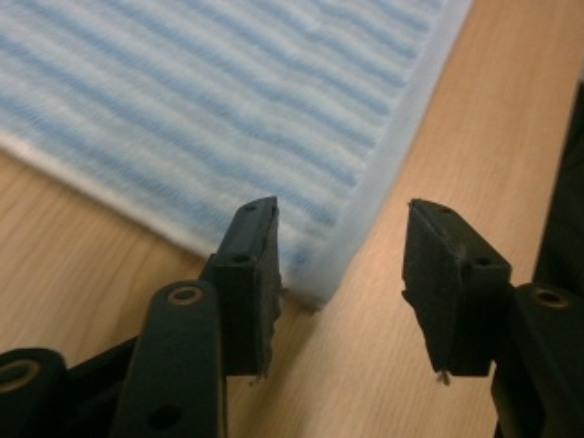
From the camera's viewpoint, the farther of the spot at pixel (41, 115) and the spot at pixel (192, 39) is the spot at pixel (192, 39).
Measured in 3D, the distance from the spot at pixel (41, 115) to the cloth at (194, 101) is 2.1 inches.
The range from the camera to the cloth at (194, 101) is 6.2 inches.
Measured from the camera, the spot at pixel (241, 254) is 3.1 inches away.
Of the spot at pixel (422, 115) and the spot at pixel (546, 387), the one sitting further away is the spot at pixel (422, 115).
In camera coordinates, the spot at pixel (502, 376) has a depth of 2.8 inches.
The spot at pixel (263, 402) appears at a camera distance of 5.0 inches.
